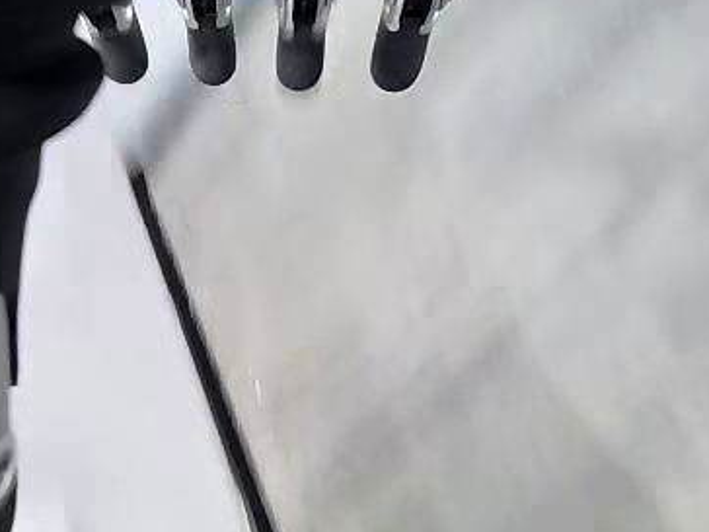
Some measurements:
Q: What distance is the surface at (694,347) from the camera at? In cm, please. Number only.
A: 61.8
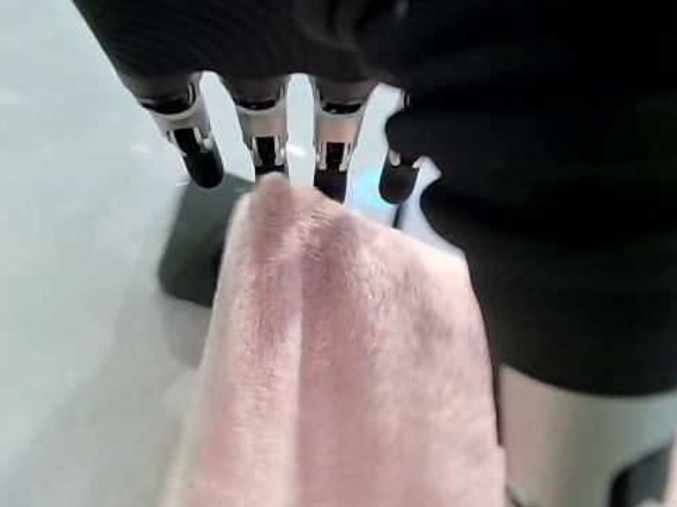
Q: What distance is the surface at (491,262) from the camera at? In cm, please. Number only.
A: 5.7
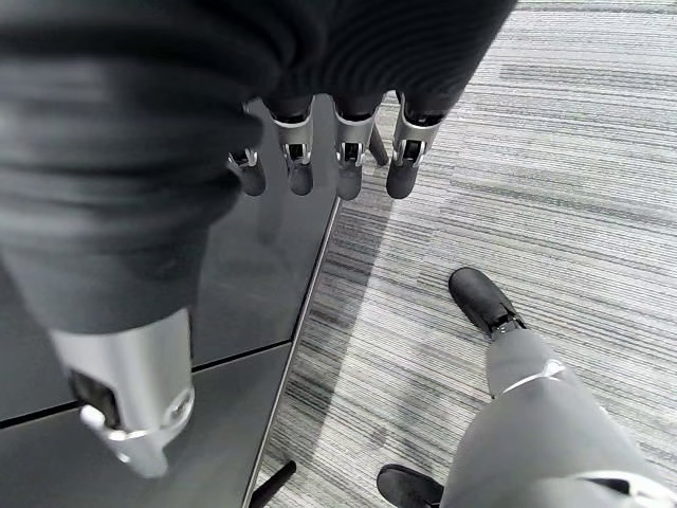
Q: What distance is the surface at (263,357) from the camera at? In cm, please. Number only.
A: 38.5
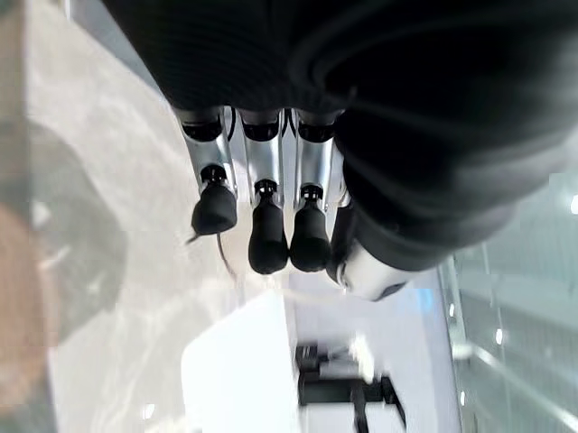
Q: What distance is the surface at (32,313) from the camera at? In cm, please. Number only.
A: 10.5
